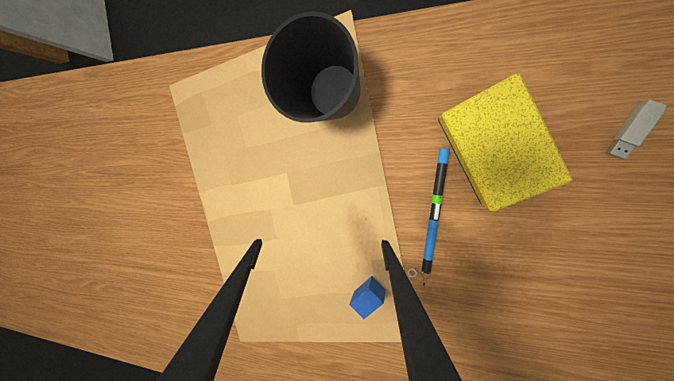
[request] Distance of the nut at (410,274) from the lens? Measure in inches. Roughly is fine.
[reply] Approx. 11 inches.
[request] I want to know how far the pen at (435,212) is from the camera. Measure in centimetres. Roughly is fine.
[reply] Approx. 25 centimetres.
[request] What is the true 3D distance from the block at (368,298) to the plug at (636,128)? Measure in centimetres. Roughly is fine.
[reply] Approx. 27 centimetres.
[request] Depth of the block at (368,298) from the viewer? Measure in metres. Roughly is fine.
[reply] Approx. 0.26 metres.
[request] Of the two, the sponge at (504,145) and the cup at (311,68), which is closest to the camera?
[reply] The sponge.
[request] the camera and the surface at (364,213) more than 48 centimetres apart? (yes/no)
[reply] No.
